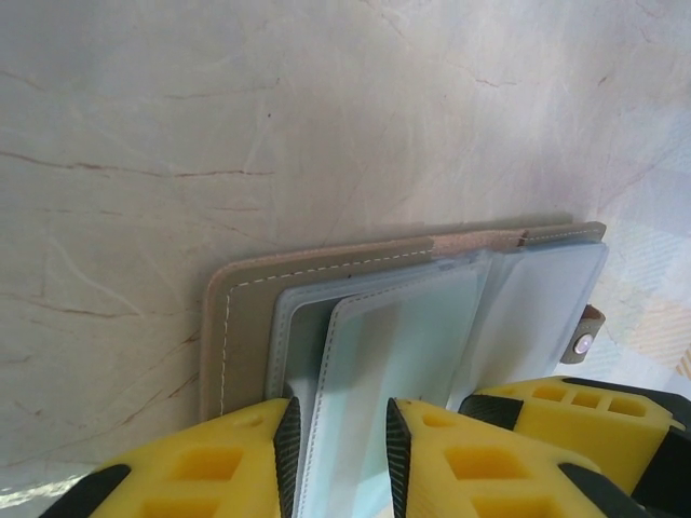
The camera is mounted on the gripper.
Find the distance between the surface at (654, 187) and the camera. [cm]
Its depth is about 20.5 cm.
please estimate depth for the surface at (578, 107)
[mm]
Depth: 132 mm.
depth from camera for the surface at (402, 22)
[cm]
The depth is 8.0 cm.
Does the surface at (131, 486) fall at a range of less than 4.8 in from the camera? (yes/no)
yes
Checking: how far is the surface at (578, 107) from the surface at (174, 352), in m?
They're about 0.135 m apart.
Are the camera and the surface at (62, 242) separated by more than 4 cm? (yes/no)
yes
